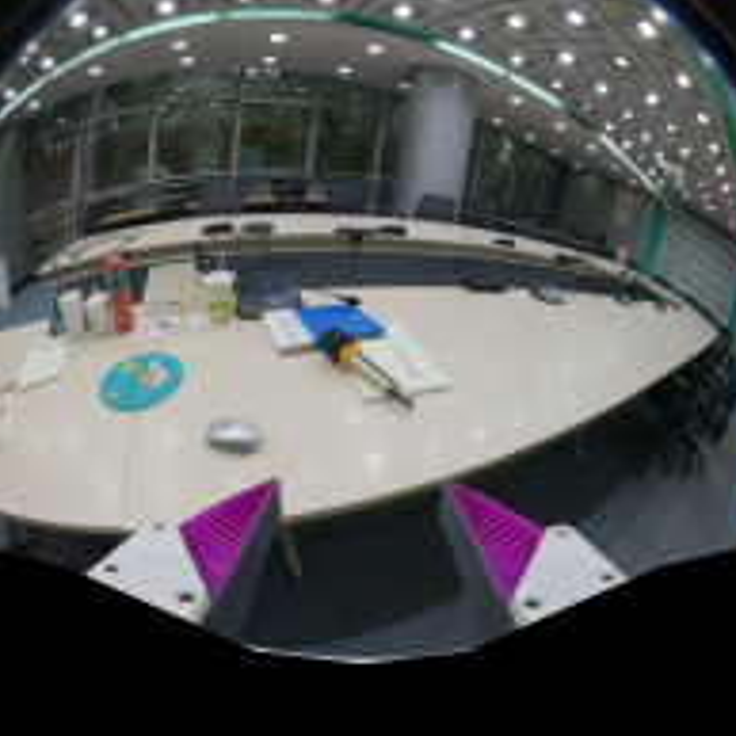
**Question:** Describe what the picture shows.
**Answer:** A gripper with two purple-lined fingers faces a pale meeting-room table holding a mouse, a round teal mat, papers, a cup and other small items.

**Question:** From where this photo was taken, how far away is the mouse at (234, 432)? In m, please. Answer in a sentence.
**Answer:** From the lens, the mouse at (234, 432) is about 0.52 m away.

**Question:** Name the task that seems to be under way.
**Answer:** Picking up an item from a table

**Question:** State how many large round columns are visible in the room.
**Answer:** There is one large round column.

**Question:** Need depth of the round teal disc at (143, 379) from the camera. In m, please. Answer in a sentence.
**Answer:** The round teal disc at (143, 379) has a depth from the camera of 0.63 m.

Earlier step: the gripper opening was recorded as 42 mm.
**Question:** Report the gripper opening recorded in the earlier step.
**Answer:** 42 mm

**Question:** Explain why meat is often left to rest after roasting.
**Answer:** Resting lets the juices settle so that less is lost when the meat is cut.

